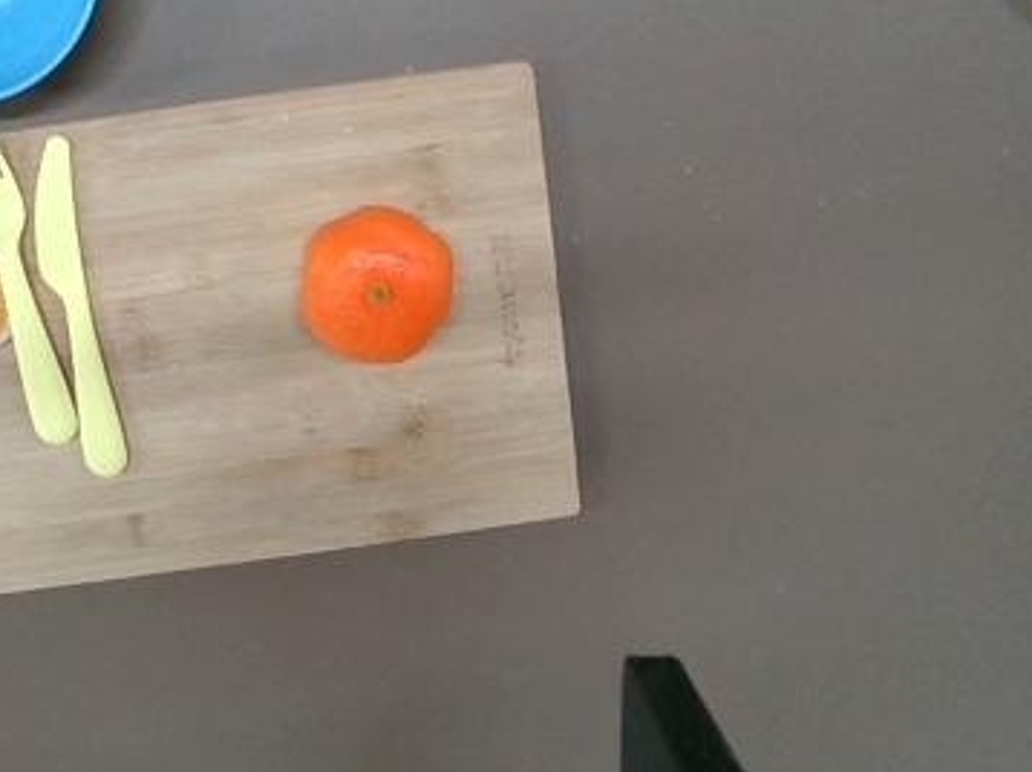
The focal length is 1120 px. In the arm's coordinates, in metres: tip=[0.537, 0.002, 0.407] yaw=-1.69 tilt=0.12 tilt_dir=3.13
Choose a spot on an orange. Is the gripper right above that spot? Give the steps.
Orange: pixel (379, 269)
Going straight down, the gripper lands at: (333, 237)
Gap right in the image ≈ 0.020 m
Gap up in the image ≈ -0.013 m
Image right, in the arm's axes = (cos(yaw), sin(yaw)) = (cos(-1.69), sin(-1.69)) = (-0.119, -0.993)
Image up, in the arm's axes = (-sin(yaw), cos(yaw)) = (0.993, -0.119)
Move = gap right * image right + gap up * image up = 0.020 * (-0.119, -0.993) + (-0.013) * (0.993, -0.119) = (-0.015, -0.018) m
Goal = tip + move = (0.537, 0.002) + (-0.015, -0.018) = (0.522, -0.016) m
Length of the move = sqrt((-0.015)^2 + (-0.018)^2) = 0.023 m
Lined up (within 0.02 m)? 0.023 >= 0.02, so no
